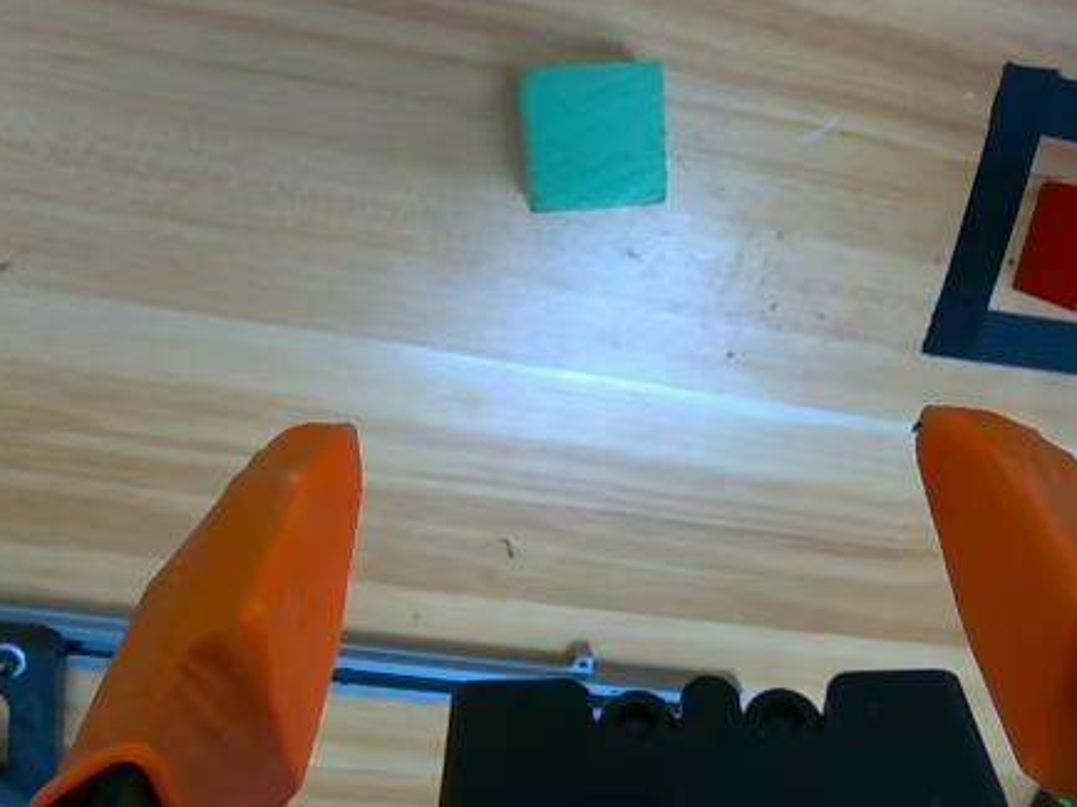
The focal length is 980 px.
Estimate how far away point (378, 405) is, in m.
0.34
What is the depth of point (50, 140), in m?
0.30
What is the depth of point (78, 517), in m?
0.34
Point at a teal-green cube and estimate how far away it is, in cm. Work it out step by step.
Position in the image: (594, 117)
Edge pixels: (589, 66), (599, 207)
Span in the image = √((599 - 589)² + (207 - 66)²) = 141 px
Actual span ≈ 4.0 cm
Depth = focal length × actual span / span in the image = 980 × 4.0 / 141 = 27.8 cm
